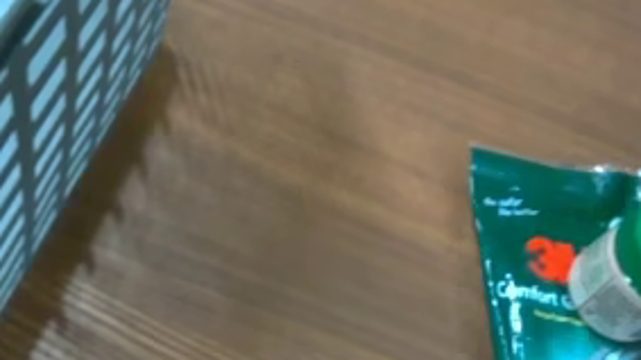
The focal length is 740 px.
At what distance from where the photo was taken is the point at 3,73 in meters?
0.202

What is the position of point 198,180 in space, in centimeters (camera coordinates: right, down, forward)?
(-8.0, 0.0, 47.9)

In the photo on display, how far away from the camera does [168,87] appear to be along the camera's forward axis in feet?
1.669

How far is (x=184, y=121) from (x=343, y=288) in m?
0.156

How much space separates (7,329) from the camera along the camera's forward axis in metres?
0.405

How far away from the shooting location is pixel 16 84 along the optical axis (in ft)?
0.722

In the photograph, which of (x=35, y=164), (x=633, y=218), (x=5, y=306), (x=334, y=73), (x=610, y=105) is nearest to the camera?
(x=35, y=164)

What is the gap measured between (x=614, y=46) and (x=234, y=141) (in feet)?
1.154

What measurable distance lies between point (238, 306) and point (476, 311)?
15.4 centimetres

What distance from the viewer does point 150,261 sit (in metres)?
0.444

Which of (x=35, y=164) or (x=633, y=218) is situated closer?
(x=35, y=164)

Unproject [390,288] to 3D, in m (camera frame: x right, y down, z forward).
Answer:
(0.044, 0.069, 0.471)

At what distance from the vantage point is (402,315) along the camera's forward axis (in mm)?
464

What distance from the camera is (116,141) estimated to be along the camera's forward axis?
18.82 inches

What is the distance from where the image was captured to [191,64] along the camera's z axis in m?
0.522

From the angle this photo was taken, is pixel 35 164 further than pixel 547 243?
No

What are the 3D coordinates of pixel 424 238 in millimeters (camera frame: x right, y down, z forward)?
(69, 39, 496)

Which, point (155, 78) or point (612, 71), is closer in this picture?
point (155, 78)

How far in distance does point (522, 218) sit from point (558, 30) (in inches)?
8.25

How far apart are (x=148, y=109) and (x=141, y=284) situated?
0.125m

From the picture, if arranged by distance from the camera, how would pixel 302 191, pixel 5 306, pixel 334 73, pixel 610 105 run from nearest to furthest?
pixel 5 306, pixel 302 191, pixel 334 73, pixel 610 105

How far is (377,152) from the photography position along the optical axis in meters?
0.522

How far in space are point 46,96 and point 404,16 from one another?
1.234ft
